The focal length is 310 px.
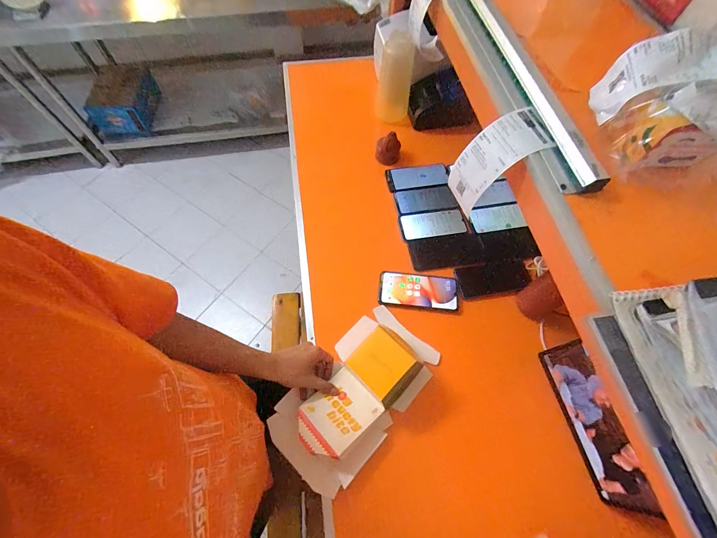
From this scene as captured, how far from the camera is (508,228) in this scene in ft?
2.429

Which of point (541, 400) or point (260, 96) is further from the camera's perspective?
point (260, 96)

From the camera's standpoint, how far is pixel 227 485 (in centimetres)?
33.0

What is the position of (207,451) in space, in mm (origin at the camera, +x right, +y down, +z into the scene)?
(-151, 183, 315)

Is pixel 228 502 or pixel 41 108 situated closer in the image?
pixel 228 502

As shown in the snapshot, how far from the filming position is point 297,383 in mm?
553

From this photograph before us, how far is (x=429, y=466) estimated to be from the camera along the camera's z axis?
556 mm

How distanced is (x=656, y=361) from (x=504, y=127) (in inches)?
12.79

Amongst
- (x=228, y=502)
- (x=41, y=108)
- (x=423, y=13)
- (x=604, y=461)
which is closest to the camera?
(x=228, y=502)

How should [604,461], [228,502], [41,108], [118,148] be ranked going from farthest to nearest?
[118,148] → [41,108] → [604,461] → [228,502]

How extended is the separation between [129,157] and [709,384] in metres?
2.265

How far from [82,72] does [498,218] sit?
245.2 centimetres

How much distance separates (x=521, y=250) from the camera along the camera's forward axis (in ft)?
2.413

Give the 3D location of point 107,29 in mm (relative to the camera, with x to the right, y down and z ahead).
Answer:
(-1093, -1042, 1363)

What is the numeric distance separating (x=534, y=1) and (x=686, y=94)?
74.0 centimetres

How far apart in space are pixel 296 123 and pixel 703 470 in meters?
1.455

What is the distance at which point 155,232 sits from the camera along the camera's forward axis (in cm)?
179.8

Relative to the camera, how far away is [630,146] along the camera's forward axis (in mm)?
371

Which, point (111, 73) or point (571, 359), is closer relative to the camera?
point (571, 359)

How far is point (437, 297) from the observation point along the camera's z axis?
666 mm

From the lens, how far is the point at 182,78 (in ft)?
5.702

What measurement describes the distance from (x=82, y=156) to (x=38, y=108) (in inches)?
9.94

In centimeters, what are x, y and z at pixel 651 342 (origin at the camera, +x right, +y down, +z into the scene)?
(27.5, 6.9, 29.3)
